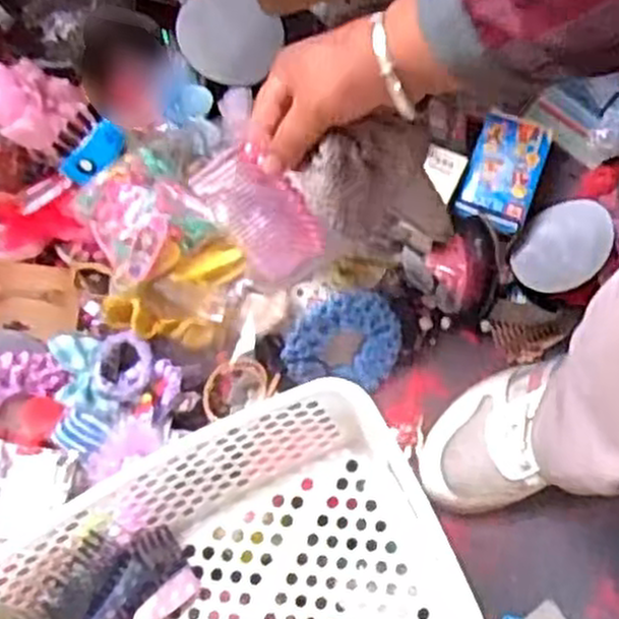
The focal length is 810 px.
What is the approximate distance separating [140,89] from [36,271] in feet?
0.67

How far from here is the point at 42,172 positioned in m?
0.77

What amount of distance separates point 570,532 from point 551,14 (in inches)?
17.74

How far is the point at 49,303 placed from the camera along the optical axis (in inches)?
28.34

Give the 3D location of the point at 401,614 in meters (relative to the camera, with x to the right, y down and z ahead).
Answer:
(0.063, 0.196, 0.552)

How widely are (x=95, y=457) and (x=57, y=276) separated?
0.18 metres

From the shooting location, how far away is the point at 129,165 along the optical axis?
2.288 feet

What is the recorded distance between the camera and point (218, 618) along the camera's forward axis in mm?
581

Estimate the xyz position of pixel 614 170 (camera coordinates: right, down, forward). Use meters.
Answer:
(0.280, -0.127, 0.706)

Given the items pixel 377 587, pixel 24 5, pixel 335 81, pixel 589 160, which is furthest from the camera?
pixel 24 5

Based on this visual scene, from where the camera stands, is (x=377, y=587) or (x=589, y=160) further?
(x=589, y=160)

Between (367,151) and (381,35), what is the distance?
7.7cm

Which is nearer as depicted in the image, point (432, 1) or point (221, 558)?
point (432, 1)

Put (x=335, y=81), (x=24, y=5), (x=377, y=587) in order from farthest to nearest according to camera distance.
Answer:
1. (x=24, y=5)
2. (x=377, y=587)
3. (x=335, y=81)

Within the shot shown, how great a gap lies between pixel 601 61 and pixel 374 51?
0.423 ft

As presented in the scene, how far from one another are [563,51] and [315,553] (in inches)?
14.75

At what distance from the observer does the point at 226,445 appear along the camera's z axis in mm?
552

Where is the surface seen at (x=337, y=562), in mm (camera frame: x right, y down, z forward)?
(22, 169, 577)

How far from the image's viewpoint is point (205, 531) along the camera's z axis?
1.975 ft

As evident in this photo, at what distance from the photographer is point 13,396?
66.1cm

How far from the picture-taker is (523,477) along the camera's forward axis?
24.65 inches

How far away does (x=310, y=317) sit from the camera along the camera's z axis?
2.191ft

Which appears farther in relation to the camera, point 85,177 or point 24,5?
point 24,5
